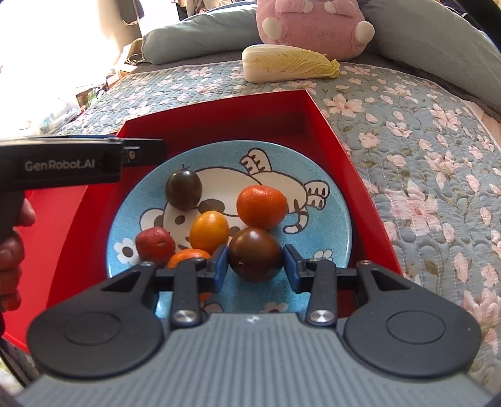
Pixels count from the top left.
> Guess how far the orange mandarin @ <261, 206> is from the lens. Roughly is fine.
I'd say 0.18 meters.
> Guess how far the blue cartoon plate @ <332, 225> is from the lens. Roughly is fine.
I'd say 0.17 meters.
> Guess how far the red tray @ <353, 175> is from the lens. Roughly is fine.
I'd say 0.16 meters.
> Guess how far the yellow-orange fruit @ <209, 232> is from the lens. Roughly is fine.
I'd say 0.17 meters.
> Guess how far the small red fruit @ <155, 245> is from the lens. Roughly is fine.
I'd say 0.17 meters.
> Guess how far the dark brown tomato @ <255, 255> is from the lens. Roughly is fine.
I'd say 0.12 meters.
